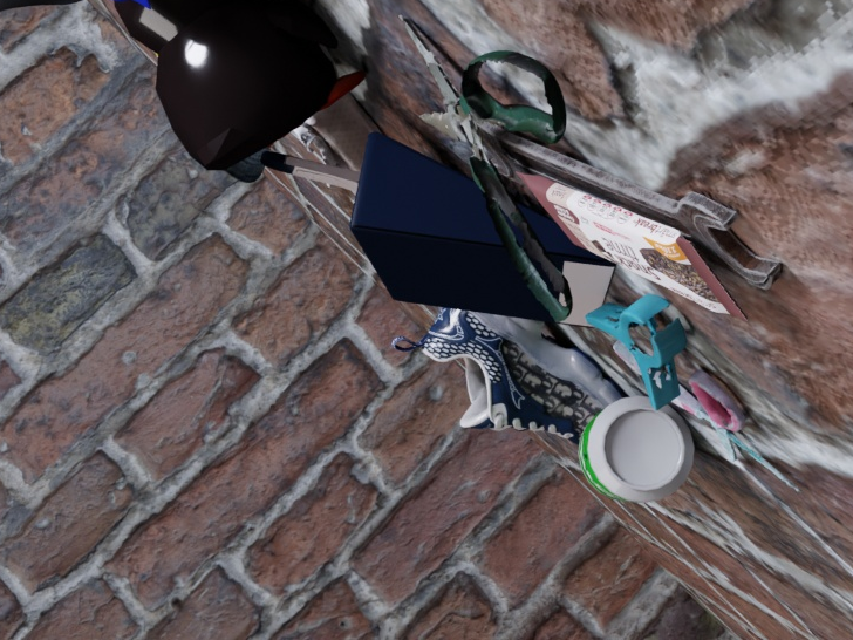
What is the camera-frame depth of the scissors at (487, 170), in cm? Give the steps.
Opposite edges: (400, 17), (570, 290)
Physical size across the line of sight ~ 17.3 cm
Apparent size = sqrt((570 - 400)**2 + (290 - 17)**2) = 322 px
Focal length ~ 1080 px
Distance from the camera = focal length * physical size / apparent size = 1080 * 17.3 / 322 = 58.0 cm
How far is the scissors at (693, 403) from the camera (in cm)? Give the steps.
Opposite edges: (614, 342), (795, 487)
Physical size across the line of sight ~ 16.9 cm
Apparent size = sqrt((795 - 614)**2 + (487 - 342)**2) = 232 px
Distance from the camera = focal length * physical size / apparent size = 1080 * 16.9 / 232 = 78.7 cm
